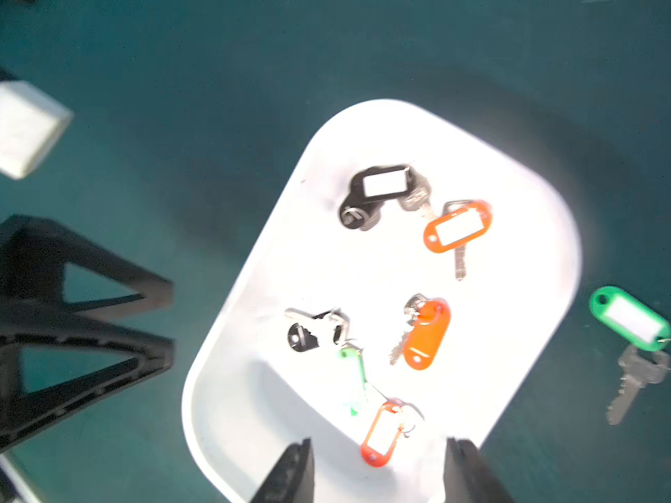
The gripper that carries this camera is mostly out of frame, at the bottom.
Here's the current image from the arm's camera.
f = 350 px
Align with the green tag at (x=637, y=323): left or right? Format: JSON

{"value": "right"}

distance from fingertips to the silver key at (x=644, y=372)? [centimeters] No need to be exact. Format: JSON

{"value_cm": 22}

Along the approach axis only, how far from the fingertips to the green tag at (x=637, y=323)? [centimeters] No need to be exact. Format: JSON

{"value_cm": 12}

